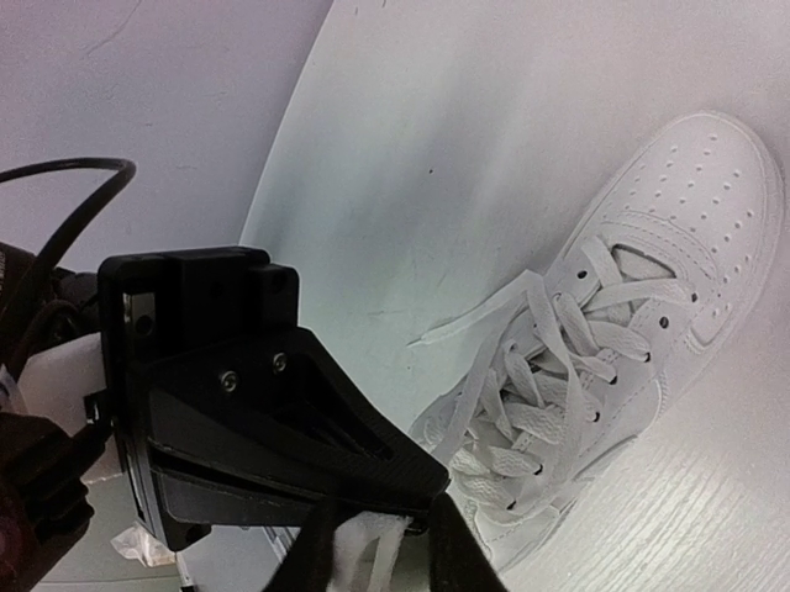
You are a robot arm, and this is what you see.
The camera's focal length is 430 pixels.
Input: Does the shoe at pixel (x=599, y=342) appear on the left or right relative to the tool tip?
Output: right
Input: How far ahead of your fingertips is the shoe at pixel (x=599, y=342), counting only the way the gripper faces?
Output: 0.046 m
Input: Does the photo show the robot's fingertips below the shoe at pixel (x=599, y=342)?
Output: yes
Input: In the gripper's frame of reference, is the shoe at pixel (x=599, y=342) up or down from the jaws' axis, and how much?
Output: up: 0.018 m
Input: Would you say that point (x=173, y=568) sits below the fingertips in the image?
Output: yes
